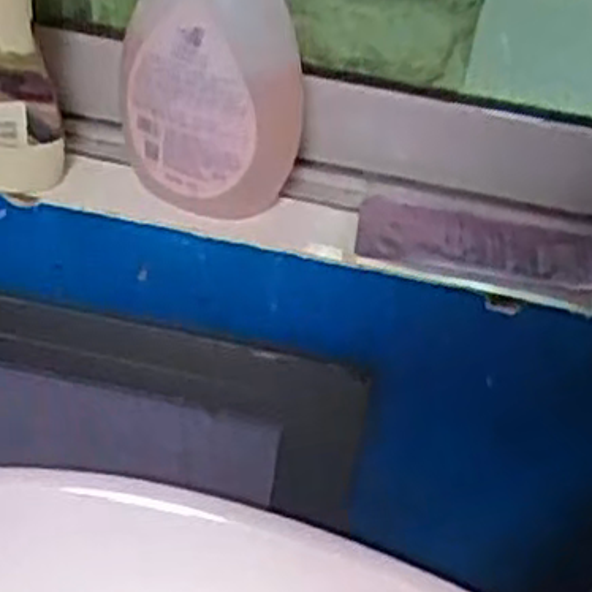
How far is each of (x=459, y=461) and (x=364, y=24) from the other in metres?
0.27

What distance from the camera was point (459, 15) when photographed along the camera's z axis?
0.65 meters

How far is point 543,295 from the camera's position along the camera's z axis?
0.60 m

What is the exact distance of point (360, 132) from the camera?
651 mm

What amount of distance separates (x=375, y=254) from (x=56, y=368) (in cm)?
21.3

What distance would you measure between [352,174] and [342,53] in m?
0.07

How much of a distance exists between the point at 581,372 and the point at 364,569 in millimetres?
168

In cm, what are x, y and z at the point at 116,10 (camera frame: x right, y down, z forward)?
(-11.3, -17.8, 68.2)

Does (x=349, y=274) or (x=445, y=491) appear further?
(x=445, y=491)

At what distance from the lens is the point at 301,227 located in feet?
2.18

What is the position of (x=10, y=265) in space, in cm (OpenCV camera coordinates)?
(-17.4, -1.9, 65.2)

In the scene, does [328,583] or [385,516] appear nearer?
[328,583]

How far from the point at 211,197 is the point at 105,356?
0.416 feet

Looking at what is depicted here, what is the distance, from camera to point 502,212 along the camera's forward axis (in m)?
0.65

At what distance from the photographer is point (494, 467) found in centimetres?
66.2

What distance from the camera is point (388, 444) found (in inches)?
25.99

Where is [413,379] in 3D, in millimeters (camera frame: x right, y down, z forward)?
(69, 49, 633)

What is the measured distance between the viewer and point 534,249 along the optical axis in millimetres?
626

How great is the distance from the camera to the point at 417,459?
66.4 centimetres

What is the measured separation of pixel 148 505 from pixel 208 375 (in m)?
0.09
